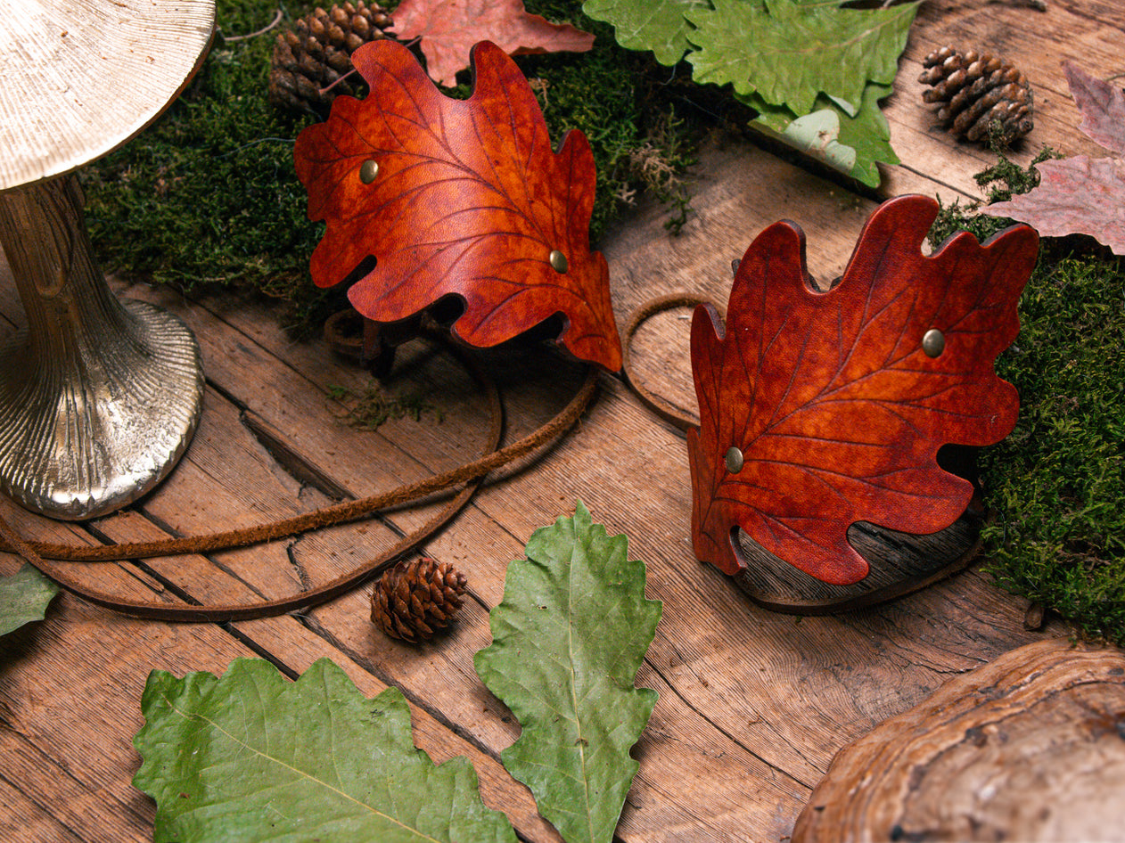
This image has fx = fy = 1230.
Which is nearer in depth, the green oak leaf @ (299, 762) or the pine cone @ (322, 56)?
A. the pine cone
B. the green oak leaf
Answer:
B
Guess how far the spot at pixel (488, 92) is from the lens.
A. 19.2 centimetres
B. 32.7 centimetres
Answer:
B
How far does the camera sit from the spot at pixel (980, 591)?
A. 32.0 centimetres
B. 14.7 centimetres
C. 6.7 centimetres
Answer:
A
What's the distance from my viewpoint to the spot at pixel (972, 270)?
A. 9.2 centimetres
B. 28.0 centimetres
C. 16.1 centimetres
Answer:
B
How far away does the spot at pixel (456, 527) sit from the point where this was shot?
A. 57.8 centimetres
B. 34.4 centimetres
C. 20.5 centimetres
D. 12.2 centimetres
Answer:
B
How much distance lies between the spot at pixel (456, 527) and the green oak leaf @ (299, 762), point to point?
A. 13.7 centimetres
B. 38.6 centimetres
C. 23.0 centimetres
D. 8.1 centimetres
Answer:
D
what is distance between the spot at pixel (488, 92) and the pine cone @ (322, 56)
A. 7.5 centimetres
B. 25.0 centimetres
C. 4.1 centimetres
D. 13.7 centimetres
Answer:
A
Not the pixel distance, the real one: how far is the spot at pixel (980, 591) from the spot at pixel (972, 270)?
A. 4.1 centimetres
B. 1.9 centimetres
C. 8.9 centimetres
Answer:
C
